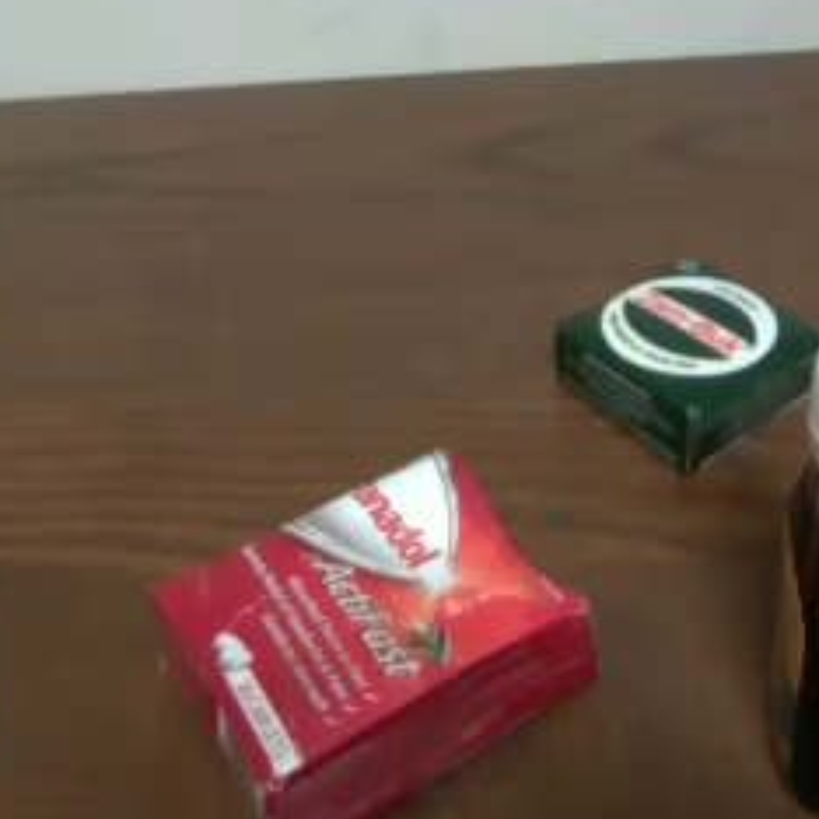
Q1. How far does the green box located at <684, 355> sit from the red box located at <372, 635>?
A1. Estimated: 14.1 centimeters.

Q2. How far should the jaws open to grab the green box located at <684, 355>?
A2. 6.4 centimeters

Q3. the depth at the green box located at <684, 355>?
A3. Somewhere near 35.7 centimeters.

